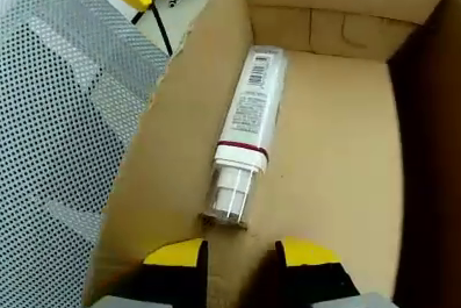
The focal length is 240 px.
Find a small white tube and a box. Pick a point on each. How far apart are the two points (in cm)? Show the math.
Small white tube: at (243, 147), depth ~ 13.0 cm
Box: at (418, 158), depth ~ 13.4 cm
Gap across the image ~ 12.0 cm
Depth gap = 13.4 - 13.0 = 0.4 cm
Total distance = sqrt(gap across the image**2 + depth gap**2) = sqrt(12.0**2 + 0.4**2) = 12.0 cm
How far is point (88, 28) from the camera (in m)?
0.153
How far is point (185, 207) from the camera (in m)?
0.114
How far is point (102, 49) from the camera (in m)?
0.167
